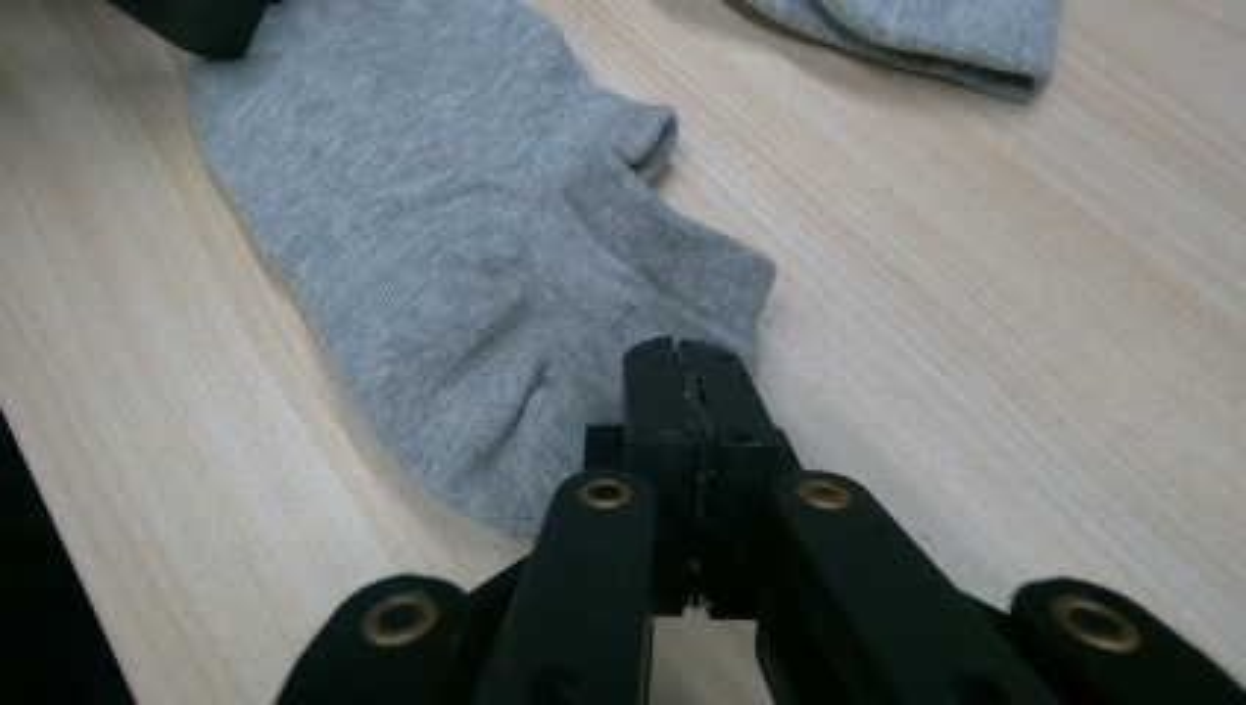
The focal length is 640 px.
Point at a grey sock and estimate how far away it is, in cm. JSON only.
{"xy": [433, 168], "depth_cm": 12.6}
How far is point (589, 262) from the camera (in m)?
0.105
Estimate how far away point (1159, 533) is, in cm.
10.6
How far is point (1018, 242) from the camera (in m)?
0.127
